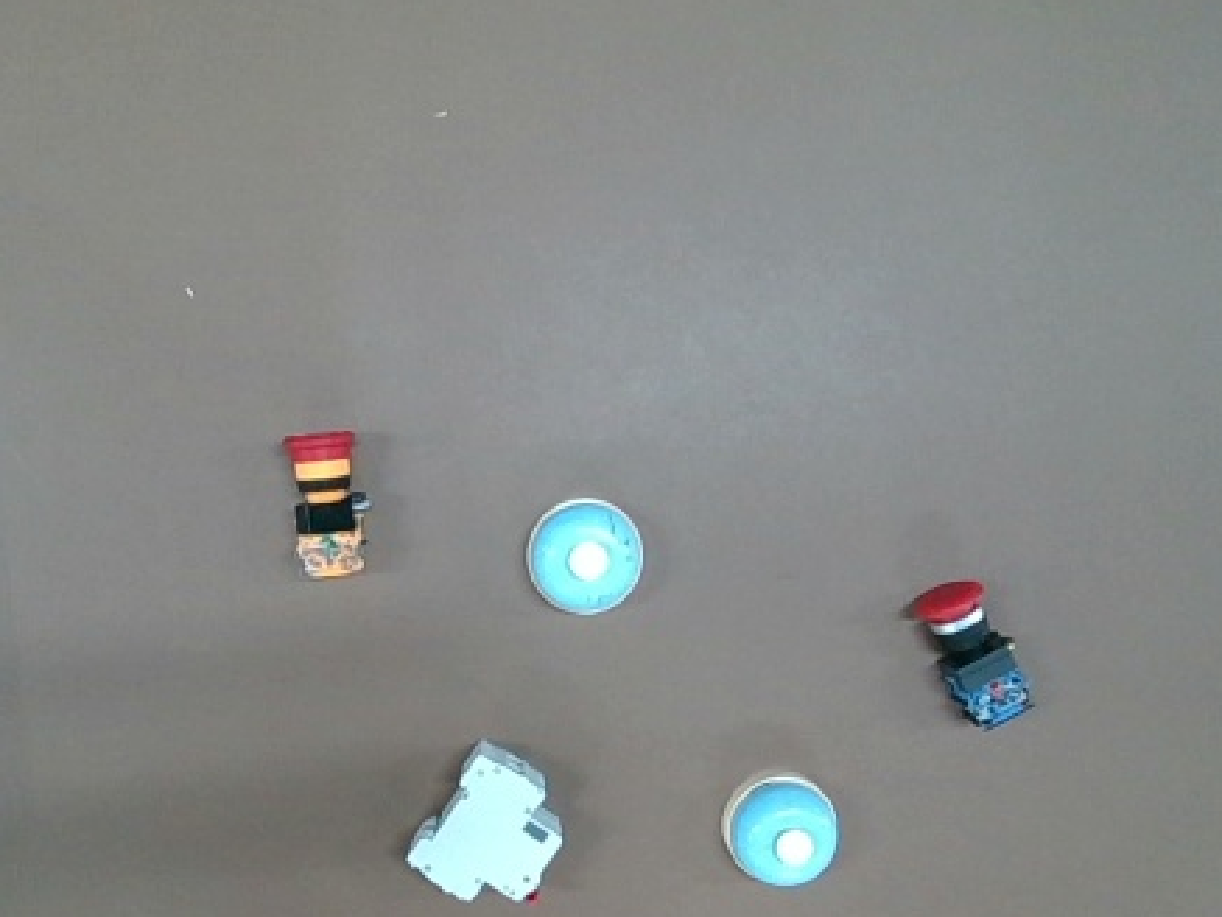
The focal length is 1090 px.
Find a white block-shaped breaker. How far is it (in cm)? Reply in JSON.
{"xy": [496, 837], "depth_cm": 59.3}
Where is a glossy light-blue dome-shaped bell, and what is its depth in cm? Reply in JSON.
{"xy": [784, 828], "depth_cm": 59.2}
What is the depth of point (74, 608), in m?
0.610
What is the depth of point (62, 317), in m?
0.590
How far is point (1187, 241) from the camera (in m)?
0.593
